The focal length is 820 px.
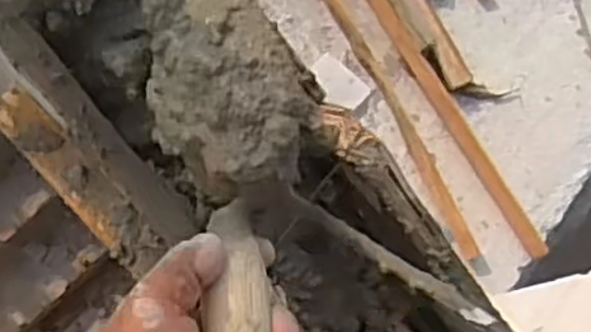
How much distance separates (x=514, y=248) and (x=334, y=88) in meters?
0.900

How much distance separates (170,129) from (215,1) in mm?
66

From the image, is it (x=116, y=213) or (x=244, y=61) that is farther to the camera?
(x=116, y=213)

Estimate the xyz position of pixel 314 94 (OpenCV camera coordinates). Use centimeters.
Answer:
(1.2, -4.6, 53.6)

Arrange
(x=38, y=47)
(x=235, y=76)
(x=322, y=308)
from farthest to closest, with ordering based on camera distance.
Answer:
(x=322, y=308) > (x=38, y=47) > (x=235, y=76)

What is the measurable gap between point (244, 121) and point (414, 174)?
2.549m

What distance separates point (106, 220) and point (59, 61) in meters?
0.152

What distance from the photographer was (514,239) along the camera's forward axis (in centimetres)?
287.5

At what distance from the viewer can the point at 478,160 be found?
2.927 m

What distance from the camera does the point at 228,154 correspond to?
15.29 inches

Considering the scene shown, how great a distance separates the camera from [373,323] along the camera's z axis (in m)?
0.587

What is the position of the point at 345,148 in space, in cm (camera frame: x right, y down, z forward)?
(2.9, -1.0, 50.3)

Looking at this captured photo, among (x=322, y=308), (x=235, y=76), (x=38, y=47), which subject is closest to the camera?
(x=235, y=76)

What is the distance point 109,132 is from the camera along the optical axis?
49.8 cm

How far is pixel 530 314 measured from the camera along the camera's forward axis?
2083mm

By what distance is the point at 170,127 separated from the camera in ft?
1.355

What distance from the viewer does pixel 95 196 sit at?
0.593m

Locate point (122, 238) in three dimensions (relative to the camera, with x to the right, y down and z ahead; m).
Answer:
(-0.126, 0.053, 0.590)

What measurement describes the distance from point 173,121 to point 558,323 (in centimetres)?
166.5

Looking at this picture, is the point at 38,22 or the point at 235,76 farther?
the point at 38,22

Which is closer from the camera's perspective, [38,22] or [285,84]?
[285,84]

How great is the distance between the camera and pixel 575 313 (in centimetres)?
182.2
